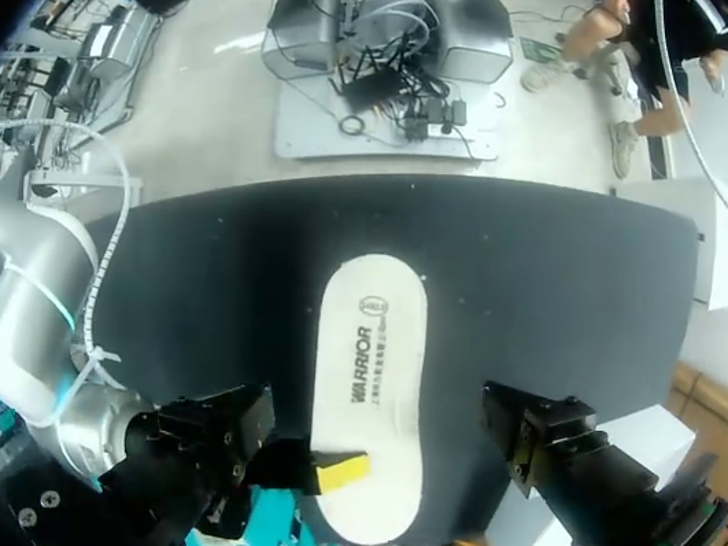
Operator: is the camera less than 70 inches away from the spot at pixel column 213, row 162
Yes or no?
Robot: Yes.
Operator: Estimate the camera's range to the spot at pixel column 411, row 84. Round it. Spell it out.
Robot: Thirty-three inches.
Operator: Which of the spot at pixel column 268, row 191 and the spot at pixel column 342, row 406 is the camera farther from?
Robot: The spot at pixel column 268, row 191.
